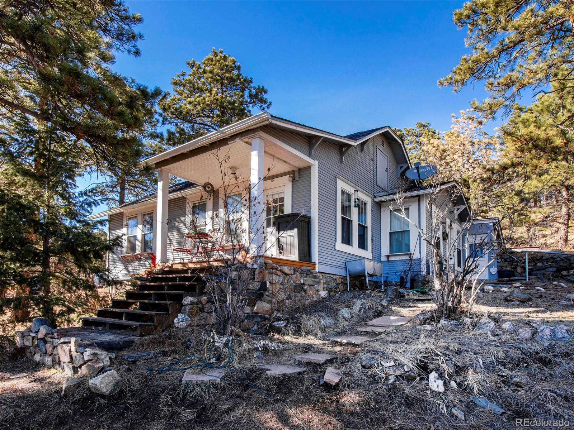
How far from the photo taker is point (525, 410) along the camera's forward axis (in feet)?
10.5

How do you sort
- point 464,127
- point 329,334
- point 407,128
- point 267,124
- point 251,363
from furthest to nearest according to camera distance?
point 407,128, point 464,127, point 267,124, point 329,334, point 251,363

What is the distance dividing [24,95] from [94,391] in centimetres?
767

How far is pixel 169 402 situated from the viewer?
11.5 feet

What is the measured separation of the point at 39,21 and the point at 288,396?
6.15m

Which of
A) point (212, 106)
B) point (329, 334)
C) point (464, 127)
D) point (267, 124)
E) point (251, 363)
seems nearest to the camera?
point (251, 363)

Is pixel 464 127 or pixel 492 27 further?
pixel 464 127

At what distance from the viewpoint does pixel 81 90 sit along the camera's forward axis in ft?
19.0

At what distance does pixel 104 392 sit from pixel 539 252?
13.5m

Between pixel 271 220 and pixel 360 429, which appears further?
pixel 271 220

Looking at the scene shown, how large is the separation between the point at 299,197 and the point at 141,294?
3861 millimetres

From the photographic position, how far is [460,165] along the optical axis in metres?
16.0

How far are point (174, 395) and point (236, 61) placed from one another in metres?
18.1

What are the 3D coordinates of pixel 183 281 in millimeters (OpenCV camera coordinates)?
(-1833, 1178, 7004)

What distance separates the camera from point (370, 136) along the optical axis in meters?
10.3

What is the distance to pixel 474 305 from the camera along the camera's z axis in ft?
18.9

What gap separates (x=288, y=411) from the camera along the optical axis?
3.28m

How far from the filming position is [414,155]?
2434 centimetres

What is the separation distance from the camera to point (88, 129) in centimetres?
620

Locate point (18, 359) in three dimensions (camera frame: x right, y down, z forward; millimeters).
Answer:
(-3604, 1941, 5316)

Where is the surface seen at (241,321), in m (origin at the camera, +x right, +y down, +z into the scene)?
(-0.66, 1.56, 5.76)

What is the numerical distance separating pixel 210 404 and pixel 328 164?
6.54 meters
